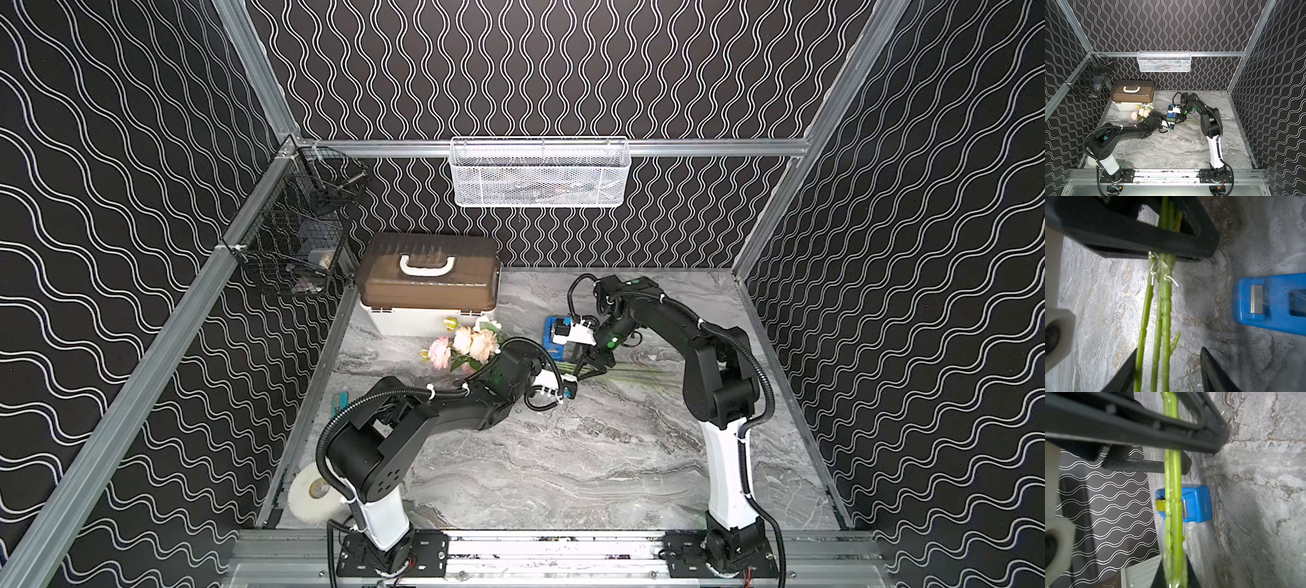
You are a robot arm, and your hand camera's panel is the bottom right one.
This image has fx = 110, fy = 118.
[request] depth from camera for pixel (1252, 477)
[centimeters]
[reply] 10.7 cm
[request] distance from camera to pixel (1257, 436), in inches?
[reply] 3.8 in
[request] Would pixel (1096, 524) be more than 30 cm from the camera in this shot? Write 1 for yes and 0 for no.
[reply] 1
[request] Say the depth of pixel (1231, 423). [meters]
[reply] 0.115 m
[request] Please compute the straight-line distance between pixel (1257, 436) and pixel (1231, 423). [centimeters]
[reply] 3.2 cm
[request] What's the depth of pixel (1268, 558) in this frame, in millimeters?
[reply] 110 mm
